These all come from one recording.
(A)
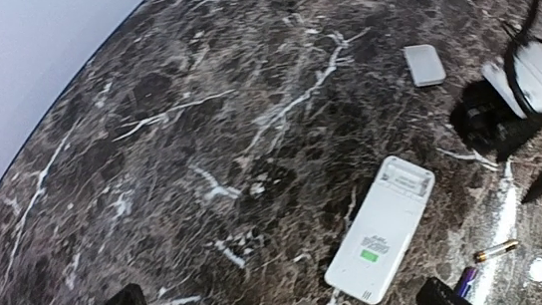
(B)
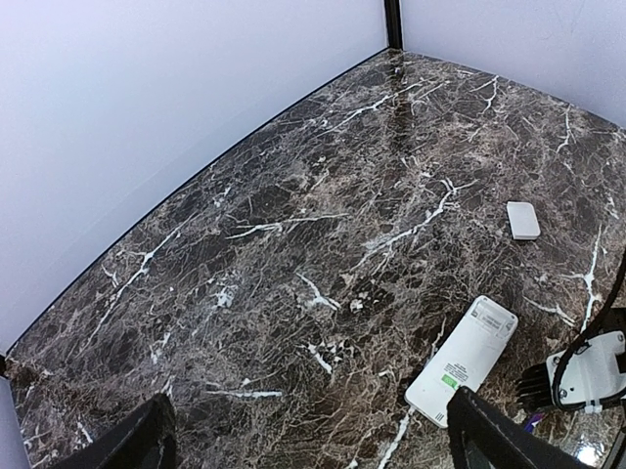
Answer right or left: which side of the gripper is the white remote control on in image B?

right

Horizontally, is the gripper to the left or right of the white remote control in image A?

left

